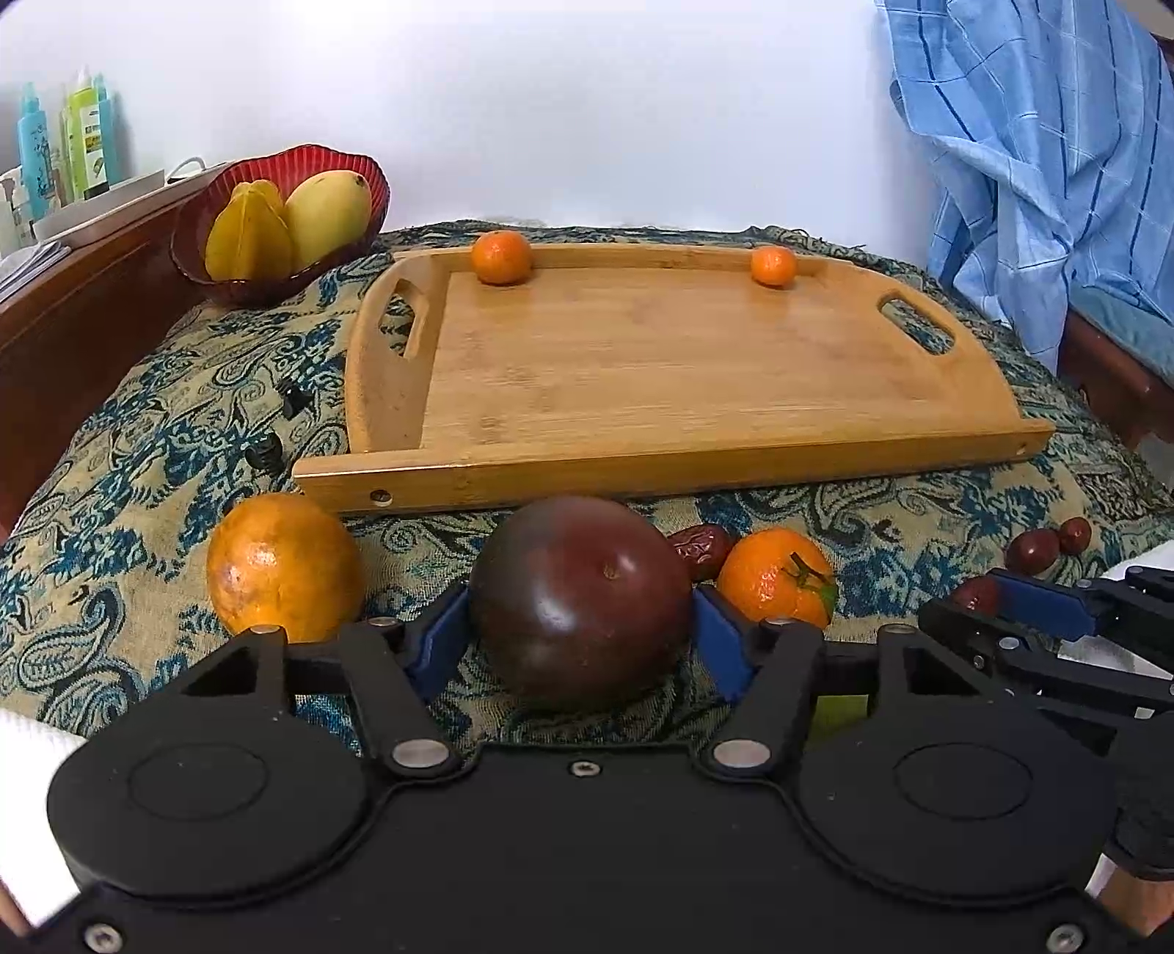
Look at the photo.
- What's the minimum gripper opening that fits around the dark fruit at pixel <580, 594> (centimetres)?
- That'd be about 5.7 centimetres.
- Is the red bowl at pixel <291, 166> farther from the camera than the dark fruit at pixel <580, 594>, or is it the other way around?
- The red bowl is the more distant one.
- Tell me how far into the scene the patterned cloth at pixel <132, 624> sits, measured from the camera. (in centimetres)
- Approximately 15.3 centimetres.
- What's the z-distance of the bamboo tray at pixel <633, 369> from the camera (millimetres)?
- 275 millimetres from the camera.
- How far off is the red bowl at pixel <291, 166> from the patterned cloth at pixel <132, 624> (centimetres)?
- Looks like 51.0 centimetres.
